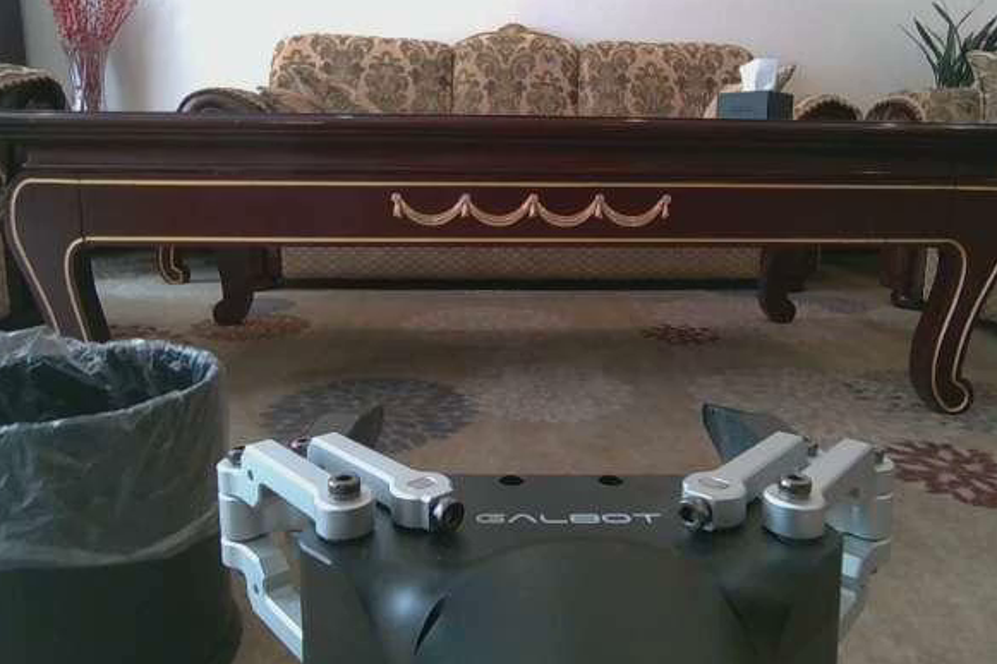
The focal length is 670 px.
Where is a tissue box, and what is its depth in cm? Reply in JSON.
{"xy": [735, 103], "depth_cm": 143.5}
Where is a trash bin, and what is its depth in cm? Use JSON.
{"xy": [98, 438], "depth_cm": 46.6}
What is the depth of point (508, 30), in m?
2.892
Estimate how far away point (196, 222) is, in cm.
106.9
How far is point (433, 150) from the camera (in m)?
1.061
